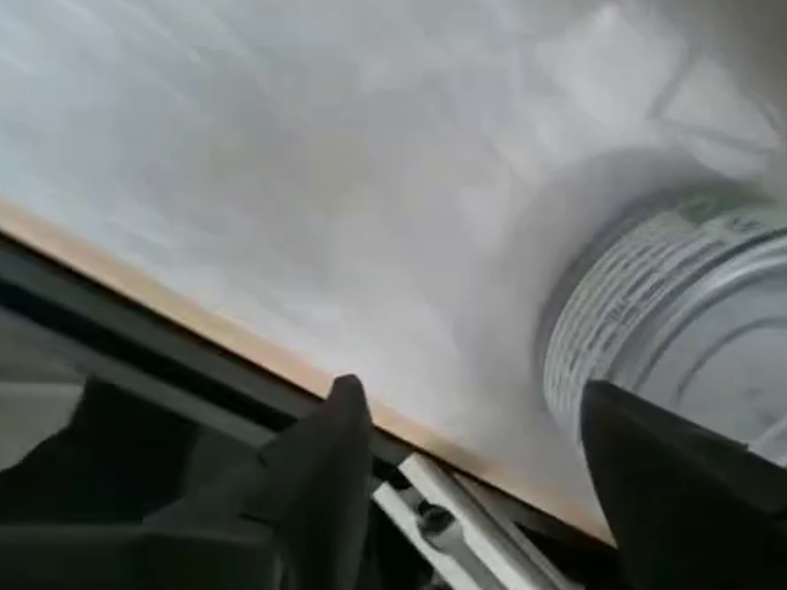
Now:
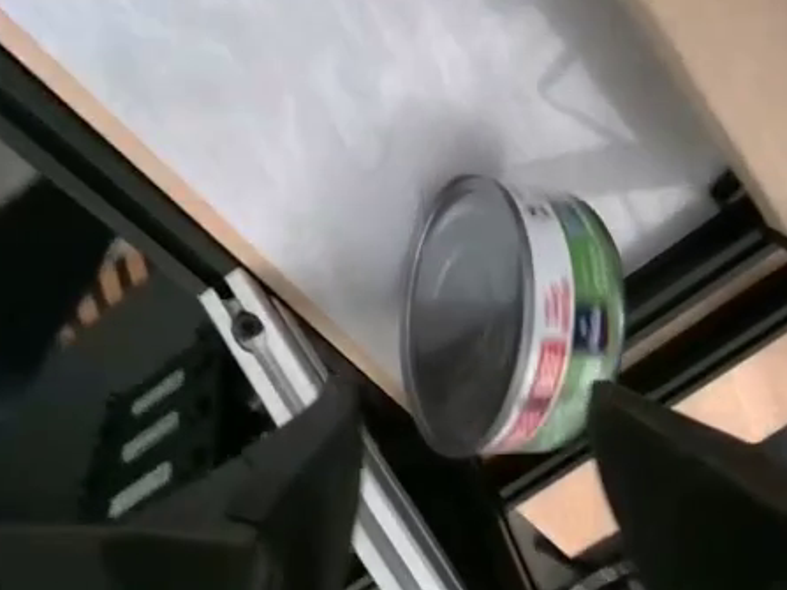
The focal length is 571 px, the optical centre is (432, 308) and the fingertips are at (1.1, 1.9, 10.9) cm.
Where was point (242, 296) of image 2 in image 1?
[422, 486]
